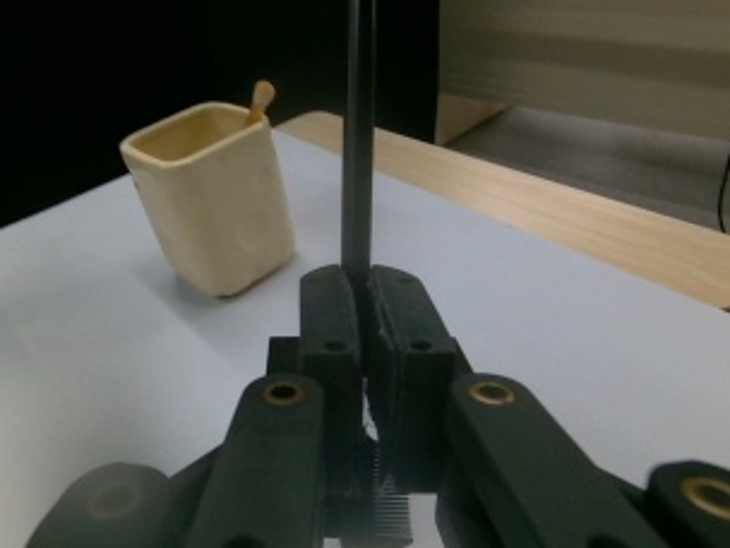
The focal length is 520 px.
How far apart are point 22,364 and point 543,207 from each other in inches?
16.25

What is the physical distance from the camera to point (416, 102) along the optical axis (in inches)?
52.81

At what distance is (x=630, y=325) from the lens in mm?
304

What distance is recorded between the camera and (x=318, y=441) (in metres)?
0.06

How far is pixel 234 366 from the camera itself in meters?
0.31

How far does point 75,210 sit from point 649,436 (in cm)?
53.1

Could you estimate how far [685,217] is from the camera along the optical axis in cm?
147.0

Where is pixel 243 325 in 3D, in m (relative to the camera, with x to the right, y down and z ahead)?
(-0.081, 0.034, 0.341)

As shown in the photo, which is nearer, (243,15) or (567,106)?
(243,15)

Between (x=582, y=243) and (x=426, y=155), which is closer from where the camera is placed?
(x=582, y=243)

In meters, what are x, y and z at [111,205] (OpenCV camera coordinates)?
(-0.262, -0.071, 0.515)

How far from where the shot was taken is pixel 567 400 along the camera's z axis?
0.27 m

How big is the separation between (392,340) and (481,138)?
6.854ft

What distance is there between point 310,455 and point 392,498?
0.04 m

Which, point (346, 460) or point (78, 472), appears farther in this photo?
point (78, 472)

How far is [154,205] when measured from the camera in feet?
1.10

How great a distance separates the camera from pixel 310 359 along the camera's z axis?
0.08 meters

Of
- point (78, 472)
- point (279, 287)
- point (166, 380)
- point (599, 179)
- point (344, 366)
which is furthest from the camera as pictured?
point (599, 179)

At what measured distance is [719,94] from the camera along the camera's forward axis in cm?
124.2

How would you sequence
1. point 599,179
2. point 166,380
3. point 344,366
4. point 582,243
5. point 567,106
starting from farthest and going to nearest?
point 599,179
point 567,106
point 582,243
point 166,380
point 344,366

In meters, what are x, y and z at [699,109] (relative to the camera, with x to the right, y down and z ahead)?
(0.762, -0.377, 1.281)

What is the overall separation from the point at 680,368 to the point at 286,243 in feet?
0.81

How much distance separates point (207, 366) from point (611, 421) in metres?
0.22
